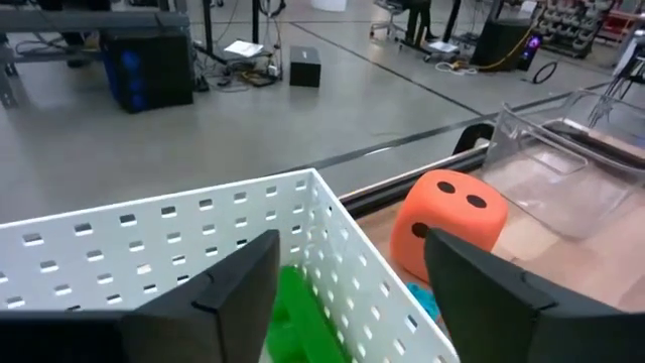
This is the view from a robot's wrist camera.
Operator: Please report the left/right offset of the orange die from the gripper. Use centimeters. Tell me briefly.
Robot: 9.8 centimeters right.
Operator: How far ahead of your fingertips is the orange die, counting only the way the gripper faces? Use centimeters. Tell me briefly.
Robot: About 15.8 centimeters.
